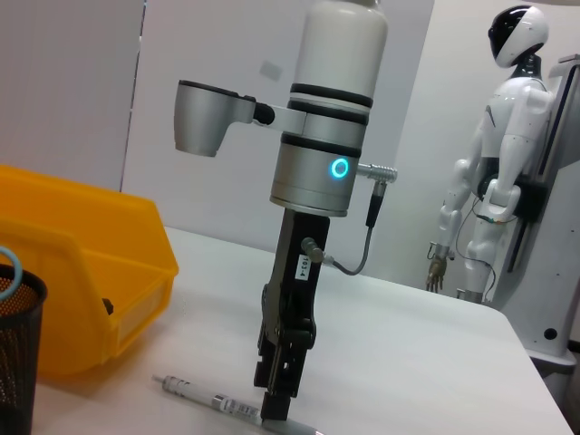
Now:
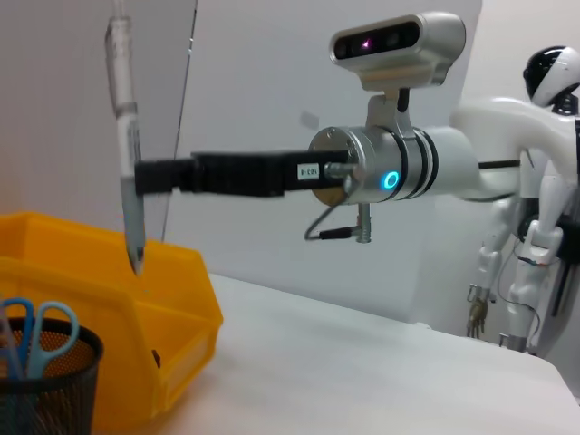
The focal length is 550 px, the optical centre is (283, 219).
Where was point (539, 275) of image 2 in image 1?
[496, 232]
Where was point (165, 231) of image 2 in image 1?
[122, 184]
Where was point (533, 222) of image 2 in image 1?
[492, 181]
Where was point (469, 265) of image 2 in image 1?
[431, 223]
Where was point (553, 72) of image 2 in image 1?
[517, 31]
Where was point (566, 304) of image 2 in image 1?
[521, 260]
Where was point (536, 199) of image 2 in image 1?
[497, 159]
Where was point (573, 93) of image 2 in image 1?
[536, 54]
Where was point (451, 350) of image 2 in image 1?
[406, 300]
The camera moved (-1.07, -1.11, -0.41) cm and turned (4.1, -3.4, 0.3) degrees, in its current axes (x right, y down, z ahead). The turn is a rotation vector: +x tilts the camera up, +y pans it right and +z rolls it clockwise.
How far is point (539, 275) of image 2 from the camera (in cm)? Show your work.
Same point in image 1: (496, 232)
Lens distortion: small
Corrected for the turn = (496, 232) rotated by (-4.1, 3.4, -0.3) degrees = (536, 271)
Shift in y = 271 - 275 = -4 px, too small to triangulate
Estimated depth ≈ 171.8 cm
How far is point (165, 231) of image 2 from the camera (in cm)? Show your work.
Same point in image 1: (122, 184)
Lens distortion: small
Corrected for the turn = (122, 184) rotated by (-4.1, 3.4, -0.3) degrees = (157, 224)
Shift in x = 157 - 165 = -8 px, too small to triangulate
Estimated depth ≈ 87.6 cm
